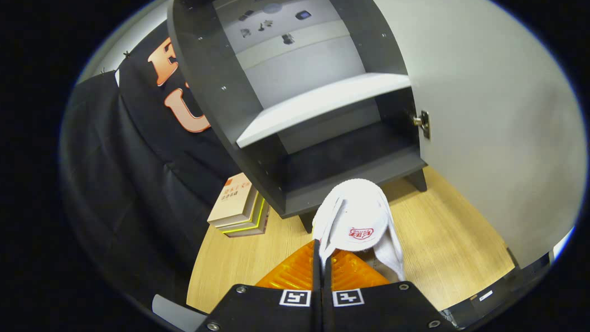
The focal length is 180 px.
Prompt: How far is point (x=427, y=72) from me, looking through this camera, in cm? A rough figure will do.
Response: About 17 cm from the camera.

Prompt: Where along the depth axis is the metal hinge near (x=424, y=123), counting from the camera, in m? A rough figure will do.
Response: Somewhere near 0.25 m.

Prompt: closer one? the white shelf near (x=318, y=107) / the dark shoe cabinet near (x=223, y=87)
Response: The white shelf is nearer the lens.

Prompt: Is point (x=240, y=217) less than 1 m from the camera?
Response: Yes.

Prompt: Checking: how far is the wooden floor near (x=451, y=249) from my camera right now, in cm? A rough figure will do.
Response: Maybe 22 cm.

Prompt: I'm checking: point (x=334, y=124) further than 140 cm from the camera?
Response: No.

